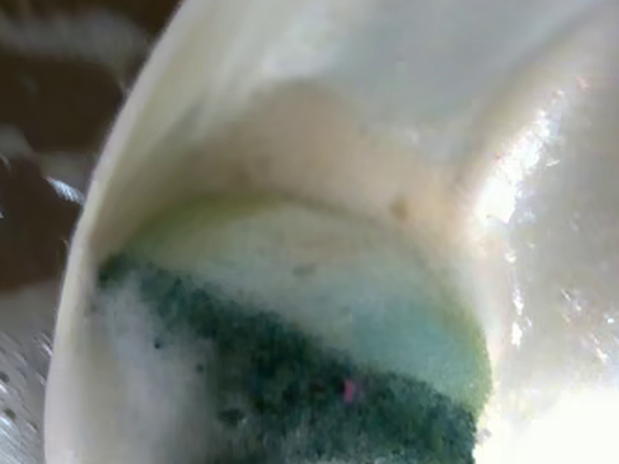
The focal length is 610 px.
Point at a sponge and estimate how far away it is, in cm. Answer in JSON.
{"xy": [314, 349], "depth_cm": 7.4}
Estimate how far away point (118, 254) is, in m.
0.080
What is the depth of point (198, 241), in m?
0.077
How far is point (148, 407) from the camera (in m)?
0.076
